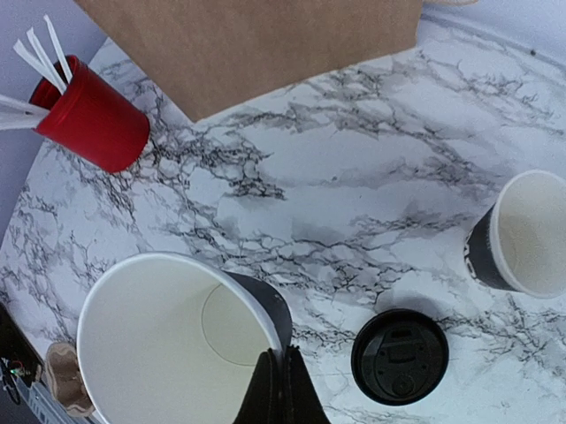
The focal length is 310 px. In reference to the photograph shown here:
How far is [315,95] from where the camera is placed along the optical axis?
351mm

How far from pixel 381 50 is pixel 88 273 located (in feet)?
1.615

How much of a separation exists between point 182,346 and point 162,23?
263 millimetres

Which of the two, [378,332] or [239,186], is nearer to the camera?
[378,332]

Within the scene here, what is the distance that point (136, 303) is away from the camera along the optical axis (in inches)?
4.63

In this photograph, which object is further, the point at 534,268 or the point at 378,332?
the point at 378,332

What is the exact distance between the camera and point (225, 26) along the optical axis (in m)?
0.257

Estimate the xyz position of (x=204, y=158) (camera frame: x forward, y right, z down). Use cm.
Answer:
(36.7, -8.7, -6.3)

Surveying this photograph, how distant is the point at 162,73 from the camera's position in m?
0.291

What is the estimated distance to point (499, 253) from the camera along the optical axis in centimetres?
15.9

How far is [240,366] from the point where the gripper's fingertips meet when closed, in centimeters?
8.2

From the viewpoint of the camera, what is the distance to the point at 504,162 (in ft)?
0.879

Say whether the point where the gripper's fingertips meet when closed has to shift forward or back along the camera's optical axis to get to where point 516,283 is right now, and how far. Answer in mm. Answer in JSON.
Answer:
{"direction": "forward", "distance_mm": 53}

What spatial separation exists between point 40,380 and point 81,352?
1.527 feet

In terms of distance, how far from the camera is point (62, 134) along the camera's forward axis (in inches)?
11.54

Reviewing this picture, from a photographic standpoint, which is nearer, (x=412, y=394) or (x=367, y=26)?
(x=412, y=394)

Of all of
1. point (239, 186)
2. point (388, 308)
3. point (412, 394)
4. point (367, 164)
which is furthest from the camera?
point (239, 186)

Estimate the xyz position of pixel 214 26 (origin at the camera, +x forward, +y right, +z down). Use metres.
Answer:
(0.252, -0.058, -0.176)

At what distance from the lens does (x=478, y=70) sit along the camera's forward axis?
30.4 centimetres

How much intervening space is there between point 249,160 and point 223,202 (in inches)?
2.27

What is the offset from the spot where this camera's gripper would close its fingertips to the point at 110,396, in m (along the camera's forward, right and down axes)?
(0.003, -0.069, 0.025)

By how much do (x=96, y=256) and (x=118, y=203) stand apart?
0.081 metres

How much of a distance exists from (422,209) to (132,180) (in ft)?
1.200

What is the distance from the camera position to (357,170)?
1.021 feet

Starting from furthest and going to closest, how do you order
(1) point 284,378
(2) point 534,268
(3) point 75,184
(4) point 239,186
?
1. (3) point 75,184
2. (4) point 239,186
3. (2) point 534,268
4. (1) point 284,378

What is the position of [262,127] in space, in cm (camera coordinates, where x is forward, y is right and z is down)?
(35.8, -1.6, -9.8)

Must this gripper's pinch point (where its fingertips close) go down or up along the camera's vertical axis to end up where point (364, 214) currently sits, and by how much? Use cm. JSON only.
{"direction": "up", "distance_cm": 4.7}
